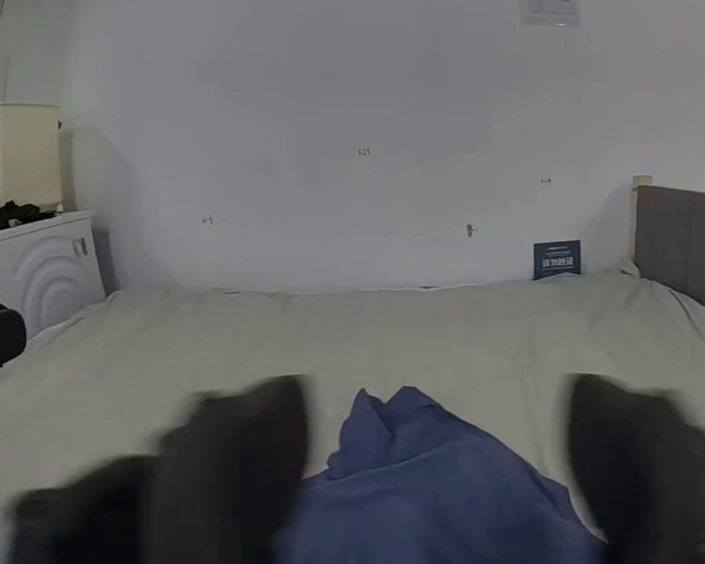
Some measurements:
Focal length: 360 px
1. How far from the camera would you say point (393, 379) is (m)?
About 0.684 metres.
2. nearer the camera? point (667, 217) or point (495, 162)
Point (667, 217).
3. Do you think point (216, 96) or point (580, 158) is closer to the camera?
Point (580, 158).
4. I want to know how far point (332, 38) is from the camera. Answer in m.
About 1.050 metres.
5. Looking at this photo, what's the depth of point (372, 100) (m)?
About 1.091 metres.
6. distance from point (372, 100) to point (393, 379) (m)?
About 0.875 metres.
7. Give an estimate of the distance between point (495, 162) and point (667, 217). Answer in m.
About 0.578 metres.
